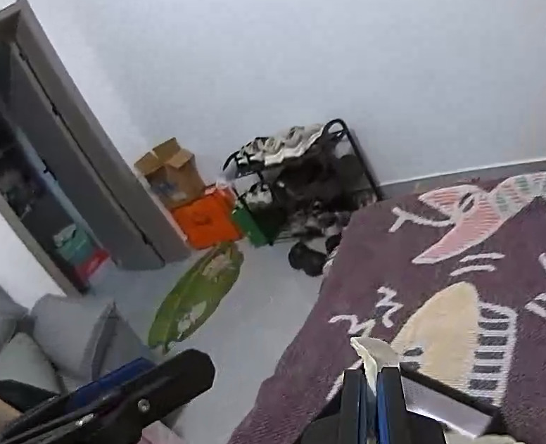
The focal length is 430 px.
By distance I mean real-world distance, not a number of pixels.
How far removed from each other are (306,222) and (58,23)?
2.062 m

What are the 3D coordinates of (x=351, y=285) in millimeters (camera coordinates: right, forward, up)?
(81, 439, -65)

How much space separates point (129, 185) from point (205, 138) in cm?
65.0

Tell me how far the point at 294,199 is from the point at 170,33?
1.080 meters

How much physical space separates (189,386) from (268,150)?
1805 mm

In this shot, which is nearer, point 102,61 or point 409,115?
point 409,115

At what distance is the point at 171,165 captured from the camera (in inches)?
97.33

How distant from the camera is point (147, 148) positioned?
8.788ft

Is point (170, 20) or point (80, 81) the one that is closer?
point (170, 20)

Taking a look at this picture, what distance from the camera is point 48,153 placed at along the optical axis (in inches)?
109.31

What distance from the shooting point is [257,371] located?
1575 mm

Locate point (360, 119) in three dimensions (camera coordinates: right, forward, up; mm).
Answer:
(371, 1847, 456)

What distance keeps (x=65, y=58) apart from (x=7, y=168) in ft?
4.045

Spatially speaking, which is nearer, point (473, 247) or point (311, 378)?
point (311, 378)

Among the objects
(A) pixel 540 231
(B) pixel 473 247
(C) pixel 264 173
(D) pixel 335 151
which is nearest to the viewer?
(A) pixel 540 231

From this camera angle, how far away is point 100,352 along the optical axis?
4.501 feet

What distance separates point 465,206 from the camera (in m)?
0.422

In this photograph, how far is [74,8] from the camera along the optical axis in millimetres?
2202

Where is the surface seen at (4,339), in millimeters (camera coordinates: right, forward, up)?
(-1255, 1655, -473)

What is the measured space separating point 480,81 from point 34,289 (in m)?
2.315

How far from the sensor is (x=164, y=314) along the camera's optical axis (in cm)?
239.6

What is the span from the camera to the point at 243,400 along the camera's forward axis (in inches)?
58.61

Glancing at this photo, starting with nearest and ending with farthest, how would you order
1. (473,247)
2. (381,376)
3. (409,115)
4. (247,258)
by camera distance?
(381,376) → (473,247) → (409,115) → (247,258)
